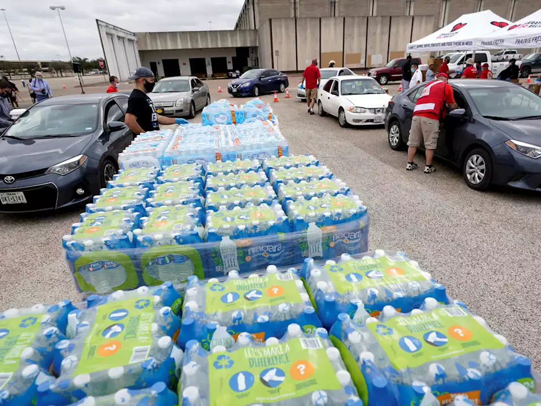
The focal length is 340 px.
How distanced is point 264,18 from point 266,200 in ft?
132

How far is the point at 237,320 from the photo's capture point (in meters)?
1.62

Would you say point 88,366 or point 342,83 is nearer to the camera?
point 88,366

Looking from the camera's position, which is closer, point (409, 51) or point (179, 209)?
point (179, 209)

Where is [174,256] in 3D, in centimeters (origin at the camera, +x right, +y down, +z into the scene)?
(-67, 38, 243)

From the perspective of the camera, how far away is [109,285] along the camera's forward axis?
8.19 feet

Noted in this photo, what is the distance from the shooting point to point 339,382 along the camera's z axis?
1.24m

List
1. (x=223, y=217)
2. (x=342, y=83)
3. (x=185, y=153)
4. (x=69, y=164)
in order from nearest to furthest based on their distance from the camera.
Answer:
(x=223, y=217) → (x=185, y=153) → (x=69, y=164) → (x=342, y=83)

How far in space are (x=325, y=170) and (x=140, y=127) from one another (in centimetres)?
379

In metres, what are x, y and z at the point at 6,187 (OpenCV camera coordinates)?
(-3.55, -0.20, 4.86)

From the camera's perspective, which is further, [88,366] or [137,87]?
[137,87]

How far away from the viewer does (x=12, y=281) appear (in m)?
3.85

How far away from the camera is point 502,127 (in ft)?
16.6

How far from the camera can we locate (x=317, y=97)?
13176 millimetres

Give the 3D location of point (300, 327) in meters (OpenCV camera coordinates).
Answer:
(0.14, 0.59, 1.60)

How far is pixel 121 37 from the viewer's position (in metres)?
29.5

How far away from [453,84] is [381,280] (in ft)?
19.3

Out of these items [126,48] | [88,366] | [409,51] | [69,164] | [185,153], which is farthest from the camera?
[126,48]

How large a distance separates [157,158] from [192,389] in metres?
3.43

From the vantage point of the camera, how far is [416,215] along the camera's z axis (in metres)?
4.67

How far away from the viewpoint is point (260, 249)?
2470mm

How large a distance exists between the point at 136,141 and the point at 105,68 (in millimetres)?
24766

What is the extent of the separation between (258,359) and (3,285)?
368cm
